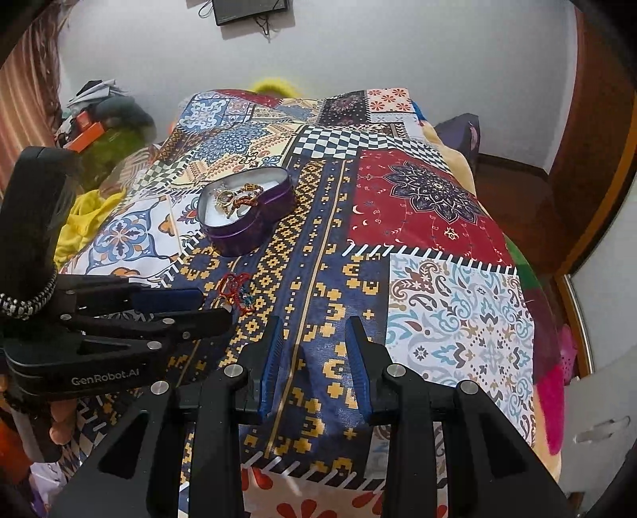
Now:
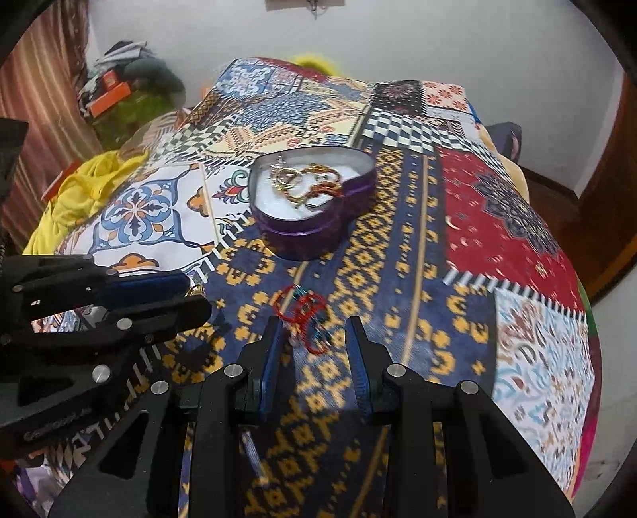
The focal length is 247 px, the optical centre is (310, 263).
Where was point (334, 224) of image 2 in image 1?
[253, 225]
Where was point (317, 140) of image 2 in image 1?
[256, 163]
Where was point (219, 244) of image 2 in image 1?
[182, 254]
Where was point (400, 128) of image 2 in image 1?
[328, 141]
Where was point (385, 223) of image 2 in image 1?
[300, 220]
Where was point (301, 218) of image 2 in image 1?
[229, 224]
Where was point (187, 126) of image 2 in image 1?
[157, 162]
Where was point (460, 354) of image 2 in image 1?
[350, 304]
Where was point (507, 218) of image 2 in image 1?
[414, 197]
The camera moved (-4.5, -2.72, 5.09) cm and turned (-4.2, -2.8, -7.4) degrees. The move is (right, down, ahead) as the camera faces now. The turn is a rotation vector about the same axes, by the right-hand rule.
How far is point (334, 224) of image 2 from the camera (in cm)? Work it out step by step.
Same point in image 1: (253, 225)
Lens distortion: small
Without the rotation = (253, 225) rotated by (4.2, 2.8, 7.4) degrees = (271, 200)
Parallax in x = 271 − 334 = -63 px
Pixels from centre = 271 − 310 = -39 px
Depth = (focal length × move right − pixels from centre × move ahead) ÷ parallax = (247 × (-4.5) − (-39) × 5.09) ÷ (-63) = (-1111.5 − (-198.51)) ÷ (-63) = -912.99 ÷ (-63) = 14.5 cm
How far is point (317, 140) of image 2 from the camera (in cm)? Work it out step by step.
Same point in image 1: (256, 163)
Lens distortion: too large to triangulate
Estimated depth ≈ 23.7 cm
